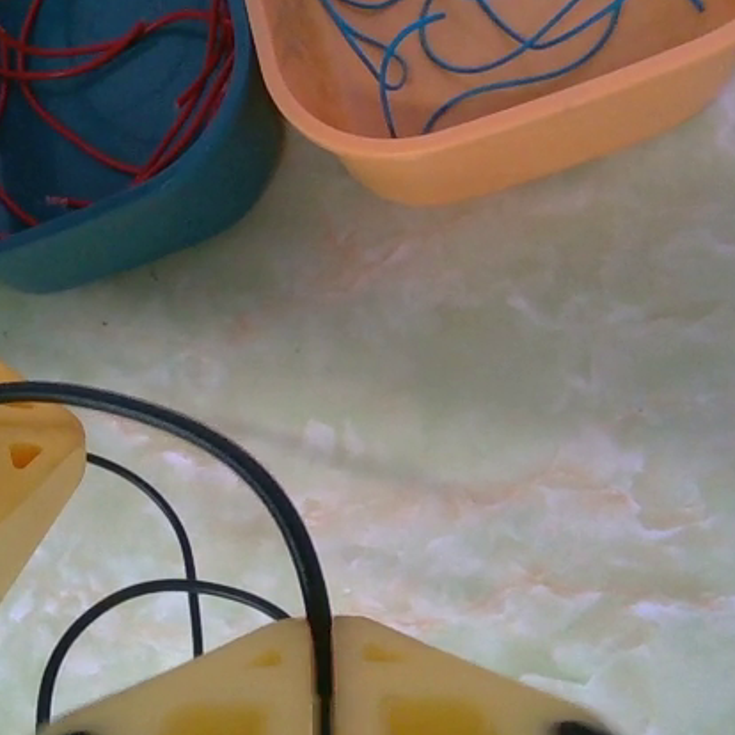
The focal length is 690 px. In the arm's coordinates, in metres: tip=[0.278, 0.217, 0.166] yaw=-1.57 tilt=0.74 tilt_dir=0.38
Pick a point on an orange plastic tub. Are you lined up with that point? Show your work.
Orange plastic tub: at (670, 57)
Going straight down, the gripper lands at: (469, 592)
Offset right in the image ≈ 0.072 m
Offset up in the image ≈ 0.138 m
Image right, in the arm's axes = (cos(yaw), sin(yaw)) = (cos(-1.57), sin(-1.57)) = (0.001, -1.000)
Image up, in the arm's axes = (-sin(yaw), cos(yaw)) = (1.000, 0.001)
Move = offset right × image right + offset up × image up = 0.072 × (0.001, -1.000) + 0.138 × (1.000, 0.001) = (0.138, -0.072) m
Target = tip + move = (0.278, 0.217) + (0.138, -0.072) = (0.416, 0.145) m
Length of the move = √(0.138² + (-0.072)²) = 0.156 m
Lined up (within 0.02 m)? 0.156 ≥ 0.02, so no
